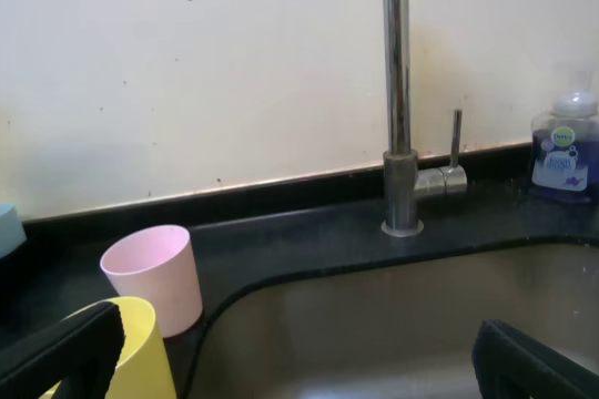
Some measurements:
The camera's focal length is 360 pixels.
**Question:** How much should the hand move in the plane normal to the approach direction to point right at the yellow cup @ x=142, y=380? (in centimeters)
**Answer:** Go 9.1 cm to the left and 11.3 cm down.

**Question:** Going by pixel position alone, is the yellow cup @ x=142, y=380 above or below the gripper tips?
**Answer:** In the image, the yellow cup @ x=142, y=380 is below the gripper tips.

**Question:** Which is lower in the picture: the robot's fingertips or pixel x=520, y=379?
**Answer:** Pixel x=520, y=379 is lower in the picture.

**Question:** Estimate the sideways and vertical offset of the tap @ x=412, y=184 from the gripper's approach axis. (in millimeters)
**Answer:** To center the tap @ x=412, y=184 on the tool axis, the gripper moves 122 mm to the right and 97 mm down.

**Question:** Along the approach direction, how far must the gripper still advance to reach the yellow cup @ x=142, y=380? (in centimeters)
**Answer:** Around 6.4 cm to go.

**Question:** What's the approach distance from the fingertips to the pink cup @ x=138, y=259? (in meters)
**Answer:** The pink cup @ x=138, y=259 is 0.202 m ahead.

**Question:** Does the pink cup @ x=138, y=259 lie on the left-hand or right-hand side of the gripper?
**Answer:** Left for the pink cup @ x=138, y=259.

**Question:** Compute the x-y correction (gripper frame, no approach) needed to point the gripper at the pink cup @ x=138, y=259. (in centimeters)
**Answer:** The sideways and vertical offset from the gripper's axis to the pink cup @ x=138, y=259 is 15.4 cm to the left and 13.2 cm down.

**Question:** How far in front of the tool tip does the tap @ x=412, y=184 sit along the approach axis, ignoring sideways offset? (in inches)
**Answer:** Still 11.8 in.

